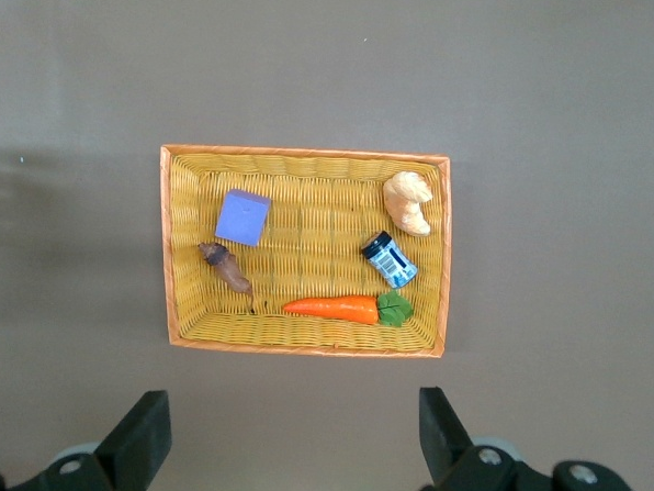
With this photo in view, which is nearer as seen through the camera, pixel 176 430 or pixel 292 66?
pixel 292 66

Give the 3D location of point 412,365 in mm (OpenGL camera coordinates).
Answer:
(134, -188, -671)

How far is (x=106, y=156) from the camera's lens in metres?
0.632

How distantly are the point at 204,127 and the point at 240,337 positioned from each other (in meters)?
0.314

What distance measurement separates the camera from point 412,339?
623 mm

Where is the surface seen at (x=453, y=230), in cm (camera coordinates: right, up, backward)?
(19.2, 2.3, -64.4)

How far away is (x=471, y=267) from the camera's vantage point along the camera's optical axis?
65.1 cm

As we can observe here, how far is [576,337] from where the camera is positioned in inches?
26.15

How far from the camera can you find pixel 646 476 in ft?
2.272

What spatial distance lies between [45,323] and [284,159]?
464 millimetres

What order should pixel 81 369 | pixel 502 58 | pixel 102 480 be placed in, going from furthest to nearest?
pixel 81 369 > pixel 502 58 > pixel 102 480

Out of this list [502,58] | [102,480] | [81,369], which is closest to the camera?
[102,480]

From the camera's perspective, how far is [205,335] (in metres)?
0.614

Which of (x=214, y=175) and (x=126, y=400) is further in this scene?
(x=126, y=400)

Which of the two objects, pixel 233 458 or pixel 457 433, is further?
pixel 233 458

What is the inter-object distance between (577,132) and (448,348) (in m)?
0.379

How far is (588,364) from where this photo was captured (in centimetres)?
66.9

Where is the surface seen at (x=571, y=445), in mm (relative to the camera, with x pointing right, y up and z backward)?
(395, -323, -686)

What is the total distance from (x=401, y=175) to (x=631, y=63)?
0.385 metres

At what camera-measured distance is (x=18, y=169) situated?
24.98 inches

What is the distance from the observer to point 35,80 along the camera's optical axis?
2.030ft

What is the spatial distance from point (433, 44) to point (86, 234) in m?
0.594

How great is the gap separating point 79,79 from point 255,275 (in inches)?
15.34
